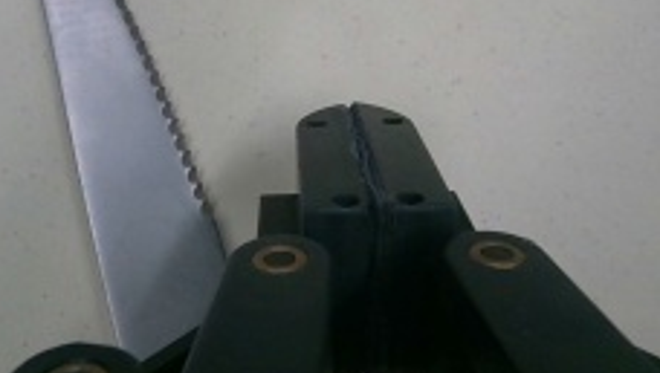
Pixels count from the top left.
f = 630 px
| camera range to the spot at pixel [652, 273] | 0.129 meters |
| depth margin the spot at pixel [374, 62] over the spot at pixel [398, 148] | 0.029 meters |
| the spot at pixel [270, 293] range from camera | 0.069 meters |
